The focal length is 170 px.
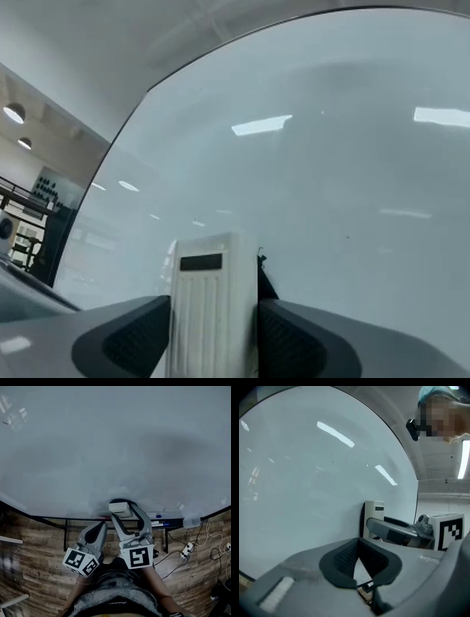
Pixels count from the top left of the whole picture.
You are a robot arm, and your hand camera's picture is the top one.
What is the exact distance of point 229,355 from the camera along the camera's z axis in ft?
0.203

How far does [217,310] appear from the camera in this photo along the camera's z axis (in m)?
0.076

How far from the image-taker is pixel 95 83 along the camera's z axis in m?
1.861

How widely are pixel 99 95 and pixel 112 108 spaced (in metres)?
0.293

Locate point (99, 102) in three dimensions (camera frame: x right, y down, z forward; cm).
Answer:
(-192.2, -133.9, 195.8)

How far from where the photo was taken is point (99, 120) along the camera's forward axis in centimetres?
198.8

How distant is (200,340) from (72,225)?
0.601m

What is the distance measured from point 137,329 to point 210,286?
0.044m

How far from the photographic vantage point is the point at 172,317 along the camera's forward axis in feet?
0.255

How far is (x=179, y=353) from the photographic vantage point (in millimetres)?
64

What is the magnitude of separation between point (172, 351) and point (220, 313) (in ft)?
0.125

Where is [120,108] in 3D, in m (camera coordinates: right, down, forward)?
(-1.729, -1.316, 2.246)

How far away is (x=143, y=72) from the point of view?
2.342 meters

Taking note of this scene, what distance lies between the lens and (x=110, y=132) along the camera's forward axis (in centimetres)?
214.3
